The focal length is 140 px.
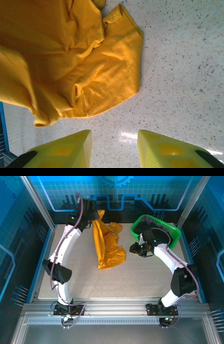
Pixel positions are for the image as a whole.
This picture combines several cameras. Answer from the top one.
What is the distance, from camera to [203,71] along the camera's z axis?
0.594 ft

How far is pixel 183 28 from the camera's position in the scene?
18.8cm

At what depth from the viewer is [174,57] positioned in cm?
19.8

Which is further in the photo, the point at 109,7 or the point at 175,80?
the point at 109,7

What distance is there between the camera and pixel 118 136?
270 millimetres

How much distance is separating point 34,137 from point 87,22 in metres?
0.419

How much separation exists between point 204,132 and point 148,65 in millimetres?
124

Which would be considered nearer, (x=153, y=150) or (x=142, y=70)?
(x=153, y=150)

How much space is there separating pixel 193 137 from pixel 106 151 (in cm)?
17.4

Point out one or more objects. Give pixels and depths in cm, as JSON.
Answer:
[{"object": "shirt", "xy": [70, 70], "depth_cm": 29.6}]

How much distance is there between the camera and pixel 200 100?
18.7cm

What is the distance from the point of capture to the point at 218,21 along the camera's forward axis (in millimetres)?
167

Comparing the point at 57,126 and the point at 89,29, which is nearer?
the point at 89,29

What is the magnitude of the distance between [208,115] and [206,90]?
0.034 metres

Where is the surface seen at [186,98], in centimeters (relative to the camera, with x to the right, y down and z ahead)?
(10.7, 1.9, 19.6)

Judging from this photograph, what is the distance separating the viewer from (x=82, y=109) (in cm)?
30.6

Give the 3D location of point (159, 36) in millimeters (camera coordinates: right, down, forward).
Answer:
(71, -74, 206)

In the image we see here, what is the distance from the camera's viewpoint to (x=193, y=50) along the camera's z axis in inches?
7.26
